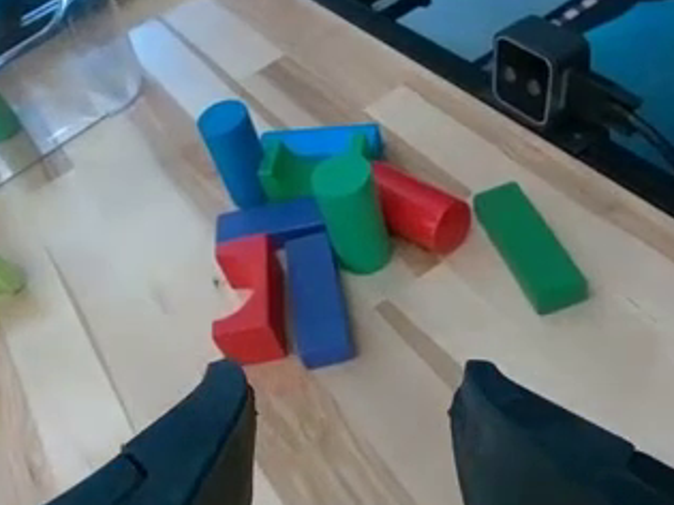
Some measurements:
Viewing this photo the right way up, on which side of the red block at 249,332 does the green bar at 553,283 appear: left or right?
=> Right
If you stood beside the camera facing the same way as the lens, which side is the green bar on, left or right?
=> Right
